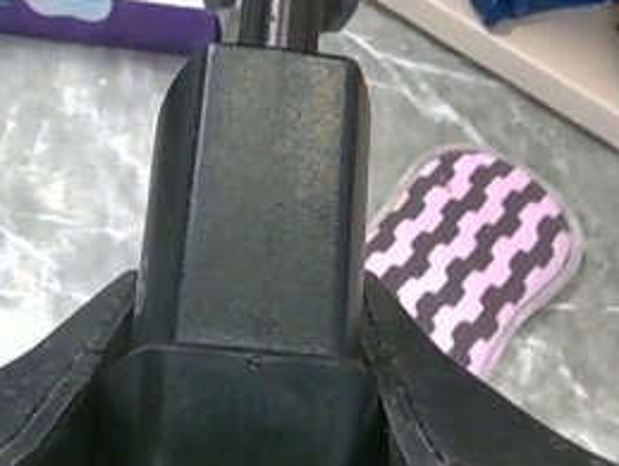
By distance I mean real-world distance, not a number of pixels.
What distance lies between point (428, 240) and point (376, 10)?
16.1cm

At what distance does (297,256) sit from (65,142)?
40.7 centimetres

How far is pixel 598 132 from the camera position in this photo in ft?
1.61

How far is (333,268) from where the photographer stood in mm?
89

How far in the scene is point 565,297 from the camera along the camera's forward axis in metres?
0.45

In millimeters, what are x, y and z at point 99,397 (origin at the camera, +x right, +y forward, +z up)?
(-24, 106, -18)

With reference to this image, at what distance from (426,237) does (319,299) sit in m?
0.36

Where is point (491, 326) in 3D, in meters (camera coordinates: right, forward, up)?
(0.080, 0.420, -0.041)

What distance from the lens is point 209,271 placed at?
3.43 inches

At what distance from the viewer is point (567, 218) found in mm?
457

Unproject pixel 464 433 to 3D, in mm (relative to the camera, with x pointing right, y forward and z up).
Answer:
(14, 85, -18)

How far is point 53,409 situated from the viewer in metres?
0.09

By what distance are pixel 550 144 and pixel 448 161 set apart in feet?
0.22

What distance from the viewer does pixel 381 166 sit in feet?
1.57

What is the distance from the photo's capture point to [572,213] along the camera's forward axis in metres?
0.46

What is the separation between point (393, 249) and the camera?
0.43 metres
